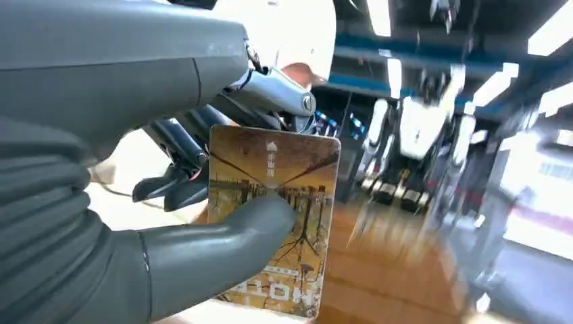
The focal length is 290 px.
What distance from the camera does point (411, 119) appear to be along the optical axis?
177.9 cm

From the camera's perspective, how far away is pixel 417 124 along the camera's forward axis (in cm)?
177.0
